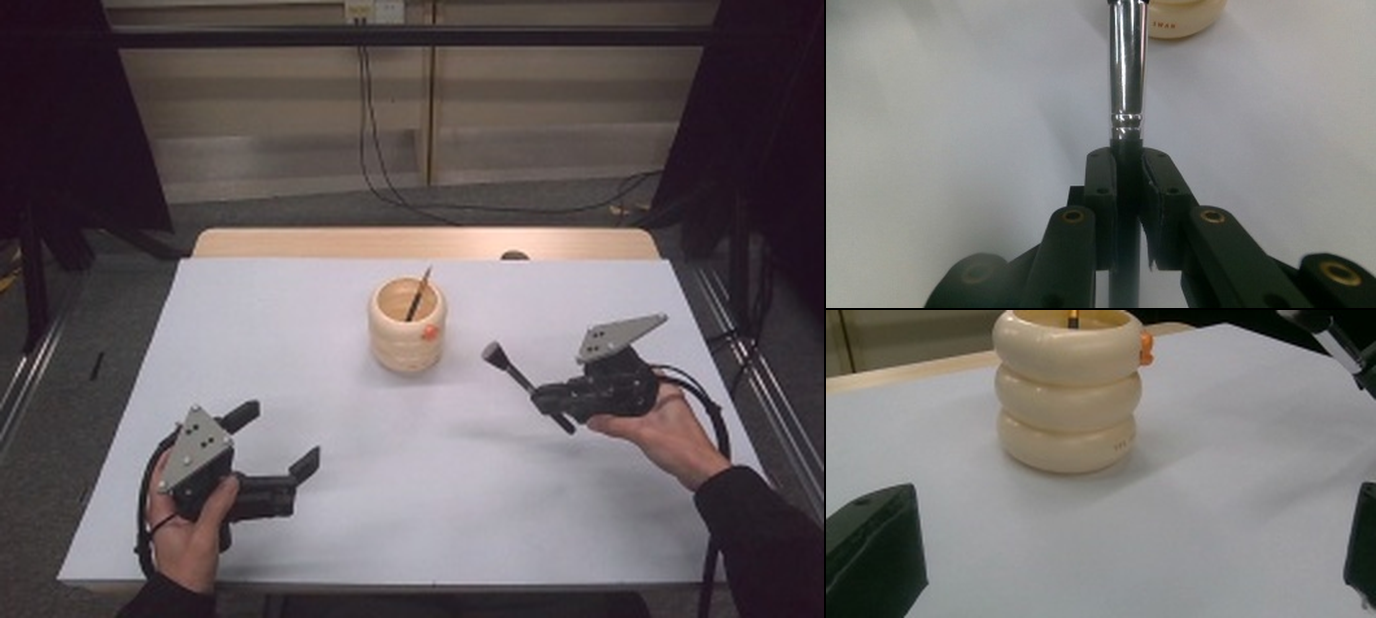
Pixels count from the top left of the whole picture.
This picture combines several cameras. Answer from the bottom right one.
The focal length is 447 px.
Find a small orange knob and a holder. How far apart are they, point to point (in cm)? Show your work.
Small orange knob: at (1147, 348), depth ≈ 28.3 cm
Holder: at (1069, 387), depth ≈ 27.3 cm
Gap across the image ≈ 5.6 cm
Depth gap = 28.3 - 27.3 = 1.0 cm
Straight-line distance = √(gap across the image² + depth gap²) = √(5.6² + 1.0²) = 5.7 cm
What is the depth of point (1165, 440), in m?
0.36
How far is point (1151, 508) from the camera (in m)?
0.28
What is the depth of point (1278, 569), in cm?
24.6
